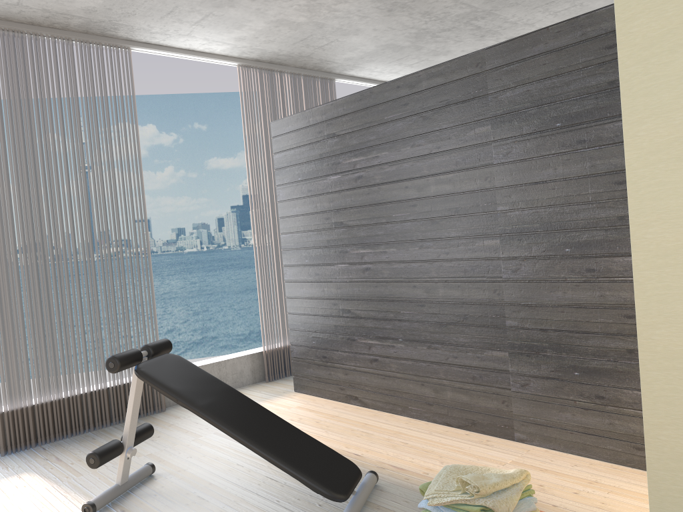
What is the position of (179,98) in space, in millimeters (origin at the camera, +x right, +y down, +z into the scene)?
(-8951, -8694, 32599)

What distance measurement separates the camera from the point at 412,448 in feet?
10.7

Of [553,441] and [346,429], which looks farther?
[346,429]

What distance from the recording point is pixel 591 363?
2881 millimetres

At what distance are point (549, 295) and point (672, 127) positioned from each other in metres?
1.41

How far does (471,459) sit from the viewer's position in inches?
120

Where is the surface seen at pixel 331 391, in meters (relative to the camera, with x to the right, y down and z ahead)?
(-0.08, 1.00, 4.37)

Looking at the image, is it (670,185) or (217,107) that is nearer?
(670,185)

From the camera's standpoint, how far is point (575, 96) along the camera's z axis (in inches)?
111

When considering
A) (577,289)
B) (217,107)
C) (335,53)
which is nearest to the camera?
(577,289)

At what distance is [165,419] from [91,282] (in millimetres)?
1111

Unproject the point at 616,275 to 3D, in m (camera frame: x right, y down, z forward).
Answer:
(1.28, 0.09, 2.76)

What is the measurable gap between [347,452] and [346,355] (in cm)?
99

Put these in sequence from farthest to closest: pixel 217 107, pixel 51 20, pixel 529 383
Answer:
pixel 217 107 > pixel 51 20 > pixel 529 383

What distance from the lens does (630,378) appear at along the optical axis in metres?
2.75

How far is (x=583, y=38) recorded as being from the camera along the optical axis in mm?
2777

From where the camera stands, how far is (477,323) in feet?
11.0

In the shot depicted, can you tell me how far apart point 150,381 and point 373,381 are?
5.72ft

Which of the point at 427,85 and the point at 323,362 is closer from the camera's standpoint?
the point at 427,85

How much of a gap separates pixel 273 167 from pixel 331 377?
195cm

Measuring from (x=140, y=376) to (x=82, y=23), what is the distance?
2.57 meters

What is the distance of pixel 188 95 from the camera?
3271cm

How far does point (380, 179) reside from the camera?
12.5 ft
